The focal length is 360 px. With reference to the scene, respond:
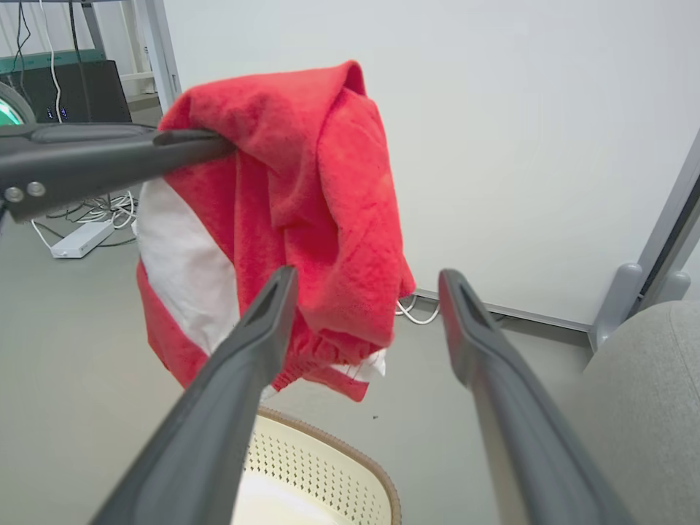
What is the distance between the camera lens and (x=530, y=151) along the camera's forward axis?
1.912 ft

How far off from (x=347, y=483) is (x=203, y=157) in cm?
45.9

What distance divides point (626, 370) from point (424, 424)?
353mm

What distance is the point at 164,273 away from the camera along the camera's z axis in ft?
0.505

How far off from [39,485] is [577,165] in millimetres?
1001

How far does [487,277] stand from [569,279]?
157 mm

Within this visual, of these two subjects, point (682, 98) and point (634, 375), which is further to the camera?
point (682, 98)

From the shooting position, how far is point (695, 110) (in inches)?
18.31

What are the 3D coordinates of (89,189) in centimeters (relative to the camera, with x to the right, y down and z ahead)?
(-8.7, -2.5, 12.2)

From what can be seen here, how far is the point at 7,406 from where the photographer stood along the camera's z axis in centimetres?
67.2

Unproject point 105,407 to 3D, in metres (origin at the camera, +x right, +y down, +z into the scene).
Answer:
(-0.451, 0.268, 0.670)

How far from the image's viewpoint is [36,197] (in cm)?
11.3

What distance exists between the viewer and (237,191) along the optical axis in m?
0.142

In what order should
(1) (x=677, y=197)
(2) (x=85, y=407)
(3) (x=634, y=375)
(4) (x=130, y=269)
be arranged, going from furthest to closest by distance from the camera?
(4) (x=130, y=269) → (2) (x=85, y=407) → (1) (x=677, y=197) → (3) (x=634, y=375)

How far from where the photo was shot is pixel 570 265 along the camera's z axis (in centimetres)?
65.8

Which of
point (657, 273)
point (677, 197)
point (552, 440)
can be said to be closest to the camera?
point (552, 440)

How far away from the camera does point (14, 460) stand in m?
0.586

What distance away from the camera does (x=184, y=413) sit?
6.5 centimetres

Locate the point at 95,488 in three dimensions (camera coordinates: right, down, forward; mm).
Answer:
(-391, 346, 549)

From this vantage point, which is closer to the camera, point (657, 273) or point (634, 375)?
point (634, 375)

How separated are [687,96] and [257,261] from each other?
656mm

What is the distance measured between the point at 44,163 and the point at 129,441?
66.5cm

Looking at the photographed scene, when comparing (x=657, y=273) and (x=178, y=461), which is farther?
(x=657, y=273)
